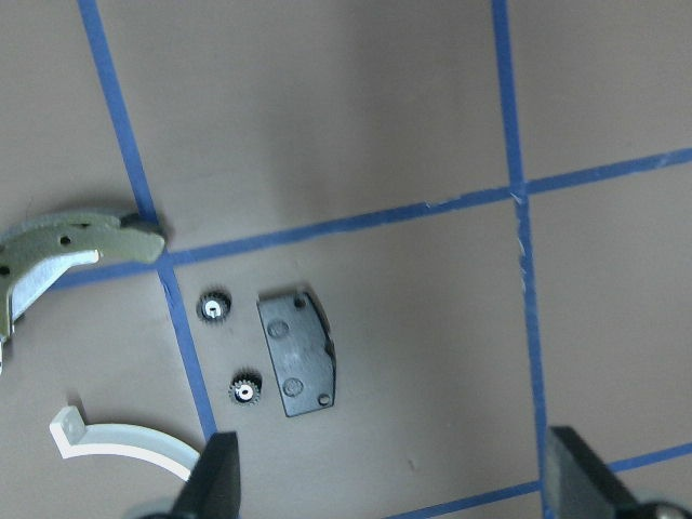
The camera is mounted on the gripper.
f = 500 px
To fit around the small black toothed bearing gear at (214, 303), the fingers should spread 25 mm.
